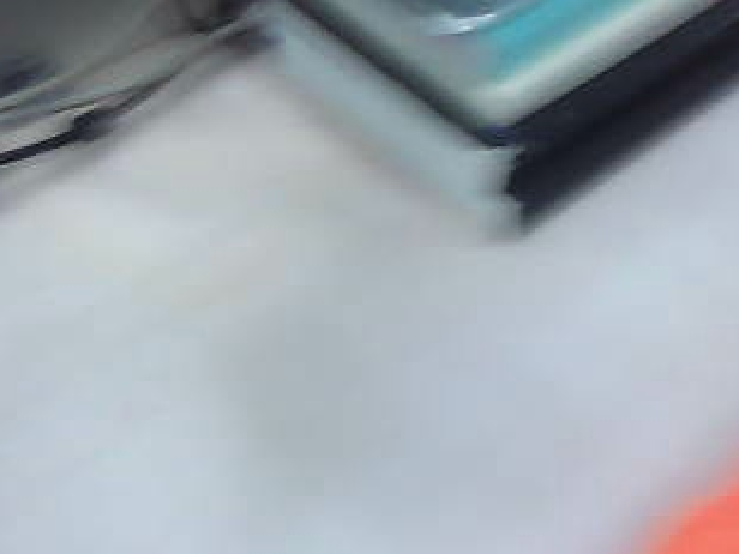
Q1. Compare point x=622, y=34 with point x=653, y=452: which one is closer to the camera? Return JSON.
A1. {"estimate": "point x=653, y=452"}

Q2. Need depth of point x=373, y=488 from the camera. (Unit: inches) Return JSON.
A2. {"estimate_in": 20.3}

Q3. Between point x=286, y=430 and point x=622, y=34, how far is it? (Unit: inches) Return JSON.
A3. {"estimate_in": 12.2}

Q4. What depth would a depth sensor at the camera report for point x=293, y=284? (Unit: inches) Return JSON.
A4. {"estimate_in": 23.6}

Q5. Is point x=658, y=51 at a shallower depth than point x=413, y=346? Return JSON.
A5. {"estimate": false}

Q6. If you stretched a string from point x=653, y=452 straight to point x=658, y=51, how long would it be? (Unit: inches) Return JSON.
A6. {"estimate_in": 10.4}

